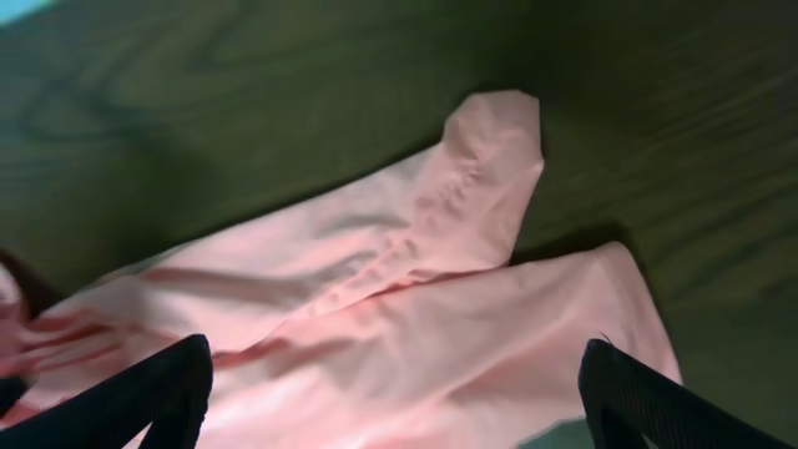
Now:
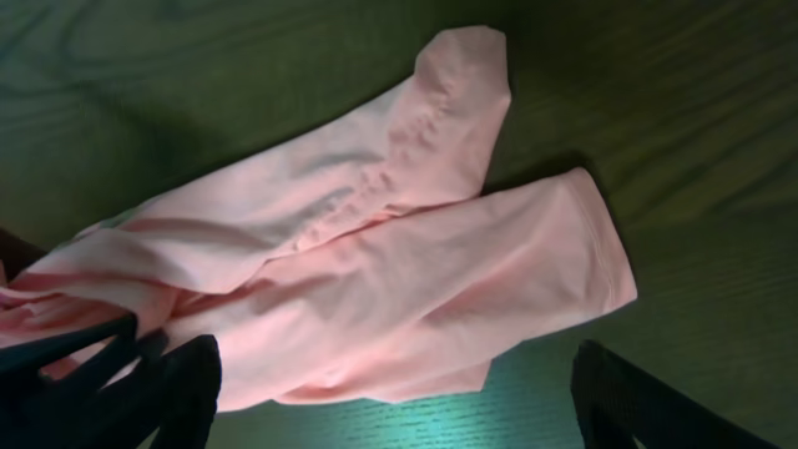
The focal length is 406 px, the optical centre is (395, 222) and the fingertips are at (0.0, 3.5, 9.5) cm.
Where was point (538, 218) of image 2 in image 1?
[571, 294]
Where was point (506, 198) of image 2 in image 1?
[537, 271]
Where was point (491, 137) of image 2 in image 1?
[522, 205]
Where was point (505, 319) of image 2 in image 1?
[535, 403]
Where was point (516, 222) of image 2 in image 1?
[548, 298]
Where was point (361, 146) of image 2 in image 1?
[385, 208]
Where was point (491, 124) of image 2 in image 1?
[522, 192]
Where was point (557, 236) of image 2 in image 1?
[592, 315]
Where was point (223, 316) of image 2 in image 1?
[235, 377]
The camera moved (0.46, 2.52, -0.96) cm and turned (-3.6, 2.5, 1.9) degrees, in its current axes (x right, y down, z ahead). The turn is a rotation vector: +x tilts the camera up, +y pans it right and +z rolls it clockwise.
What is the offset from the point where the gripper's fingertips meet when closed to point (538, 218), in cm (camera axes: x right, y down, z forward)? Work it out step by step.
In image 1: (571, 294)
Lens distortion: small
With the camera's turn undone = (571, 294) rotated by (3.6, -2.5, -1.9) degrees = (551, 262)
Parallax in y = 262 - 218 = 44 px
Pixels from centre = 262 - 222 = 40 px
Depth = (focal length * move down - pixels from centre * move ahead) / parallax = (406 * 2.52 - 40 * (-0.96)) / 44 = (1023.12 - (-38.4)) / 44 = 1061.52 / 44 = 24.1 cm
Right of the camera = (x - centre x) * depth / focal length = (538 - 395) * 24.1 / 406 = 8.5 cm
Down from the camera = (y - centre y) * depth / focal length = (218 - 222) * 24.1 / 406 = -0.2 cm
From the fingertips = (right, down, depth) - fingertips = (8.5, -0.2, 24.1) - (0.0, 3.5, 9.5) = (8.5, -3.7, 14.6) cm
Would closing now pinch that exact spot? no
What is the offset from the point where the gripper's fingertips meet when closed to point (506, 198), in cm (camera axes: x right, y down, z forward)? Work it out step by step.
In image 1: (537, 271)
Lens distortion: small
With the camera's turn undone = (537, 271) rotated by (3.6, -2.5, -1.9) degrees = (518, 240)
Parallax in y = 240 - 198 = 42 px
Pixels from centre = 240 - 222 = 18 px
Depth = (focal length * move down - pixels from centre * move ahead) / parallax = (406 * 2.52 - 18 * (-0.96)) / 42 = (1023.12 - (-17.28)) / 42 = 1040.4 / 42 = 24.8 cm
Right of the camera = (x - centre x) * depth / focal length = (506 - 395) * 24.8 / 406 = 6.8 cm
Down from the camera = (y - centre y) * depth / focal length = (198 - 222) * 24.8 / 406 = -1.5 cm
From the fingertips = (right, down, depth) - fingertips = (6.8, -1.5, 24.8) - (0.0, 3.5, 9.5) = (6.8, -5.0, 15.3) cm
Would closing now pinch that exact spot? no
